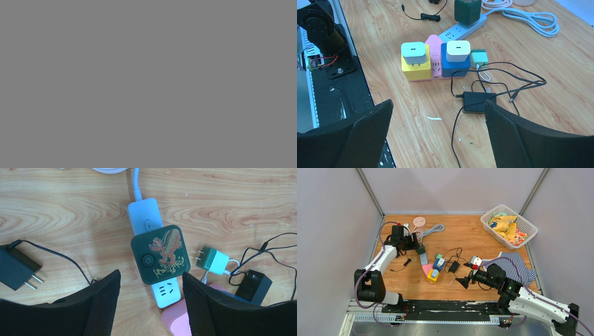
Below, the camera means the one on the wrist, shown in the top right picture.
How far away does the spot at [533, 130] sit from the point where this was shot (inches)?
From the viewpoint of this photo, the spot at [533, 130] is 2.9 inches away.
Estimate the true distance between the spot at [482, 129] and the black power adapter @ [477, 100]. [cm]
The straight-line distance between the spot at [482, 129] and the black power adapter @ [477, 100] is 6.7 centimeters.
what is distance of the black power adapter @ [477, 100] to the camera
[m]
The black power adapter @ [477, 100] lies at roughly 0.328 meters from the camera.
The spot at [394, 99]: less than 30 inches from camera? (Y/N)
Y
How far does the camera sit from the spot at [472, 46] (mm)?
The spot at [472, 46] lies at roughly 446 millimeters from the camera.
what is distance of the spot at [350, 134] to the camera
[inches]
From the lens, the spot at [350, 134] is about 3.2 inches away.
